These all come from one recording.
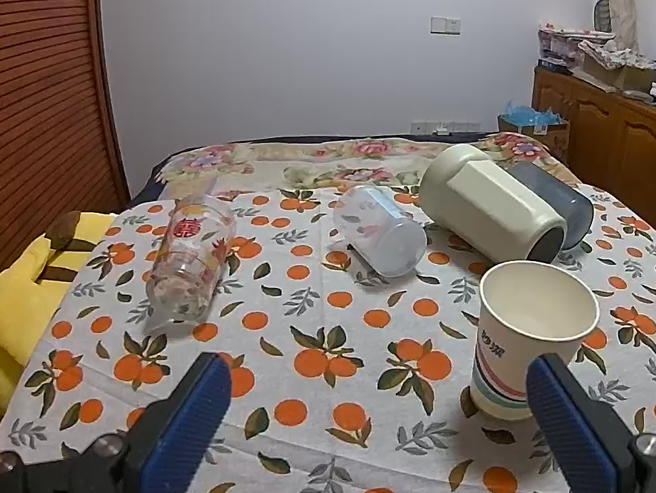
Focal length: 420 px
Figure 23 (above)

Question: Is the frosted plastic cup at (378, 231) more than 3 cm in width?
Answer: Yep.

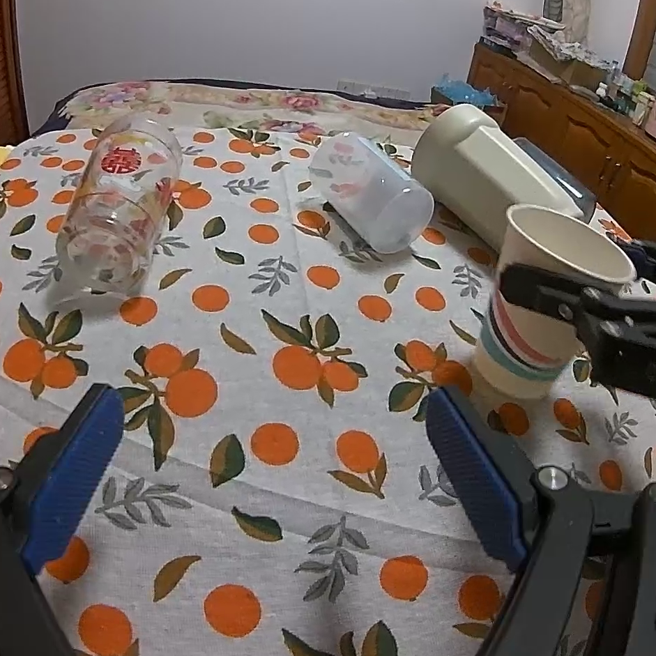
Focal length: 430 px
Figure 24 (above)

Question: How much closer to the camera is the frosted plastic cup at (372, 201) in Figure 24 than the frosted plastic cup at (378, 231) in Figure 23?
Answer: 8.3 cm.

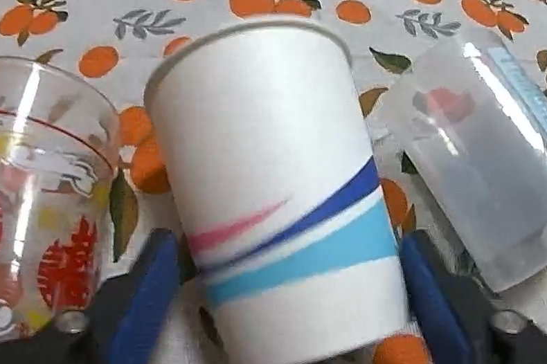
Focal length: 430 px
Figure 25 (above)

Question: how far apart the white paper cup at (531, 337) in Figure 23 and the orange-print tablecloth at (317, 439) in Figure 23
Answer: 13.7 cm.

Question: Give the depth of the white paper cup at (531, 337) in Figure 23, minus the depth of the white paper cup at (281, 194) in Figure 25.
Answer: 9.6 cm.

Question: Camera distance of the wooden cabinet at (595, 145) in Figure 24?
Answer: 128.6 cm.

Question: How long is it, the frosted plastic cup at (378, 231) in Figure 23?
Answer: 9.7 cm.

